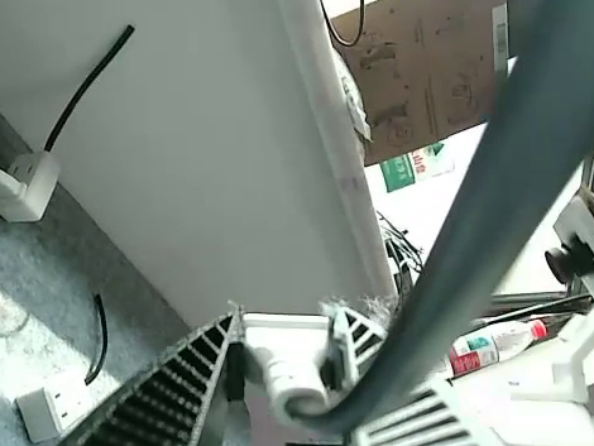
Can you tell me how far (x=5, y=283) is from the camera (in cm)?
36.4

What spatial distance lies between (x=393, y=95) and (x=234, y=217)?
0.673 ft

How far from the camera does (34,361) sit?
14.14 inches

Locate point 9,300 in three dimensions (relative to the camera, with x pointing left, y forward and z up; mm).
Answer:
(183, 362, -49)

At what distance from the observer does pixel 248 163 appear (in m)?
0.544

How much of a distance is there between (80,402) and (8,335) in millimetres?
60

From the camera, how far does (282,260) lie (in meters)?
0.660

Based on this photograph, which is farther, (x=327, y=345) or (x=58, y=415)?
(x=58, y=415)

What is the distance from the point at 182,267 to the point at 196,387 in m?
0.540

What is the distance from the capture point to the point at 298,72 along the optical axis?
0.481m

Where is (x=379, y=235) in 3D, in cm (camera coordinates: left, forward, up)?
(-9.2, 63.2, -1.4)

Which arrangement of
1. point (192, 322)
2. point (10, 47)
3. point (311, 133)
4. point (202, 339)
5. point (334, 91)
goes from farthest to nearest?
1. point (192, 322)
2. point (311, 133)
3. point (334, 91)
4. point (10, 47)
5. point (202, 339)

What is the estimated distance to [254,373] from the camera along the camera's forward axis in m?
0.117

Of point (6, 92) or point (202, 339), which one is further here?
point (6, 92)

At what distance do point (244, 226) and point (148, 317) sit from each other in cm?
13.7

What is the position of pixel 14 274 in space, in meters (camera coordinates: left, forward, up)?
(0.188, 0.379, -0.035)

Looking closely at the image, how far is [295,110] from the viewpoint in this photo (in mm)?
510

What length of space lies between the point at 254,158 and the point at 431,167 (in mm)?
264

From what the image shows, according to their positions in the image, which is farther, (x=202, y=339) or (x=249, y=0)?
(x=249, y=0)

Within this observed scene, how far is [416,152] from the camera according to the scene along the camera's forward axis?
68.5 cm

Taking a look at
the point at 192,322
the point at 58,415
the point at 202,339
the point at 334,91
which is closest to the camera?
the point at 202,339

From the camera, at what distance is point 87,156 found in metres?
0.498

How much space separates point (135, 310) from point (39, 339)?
0.185 m
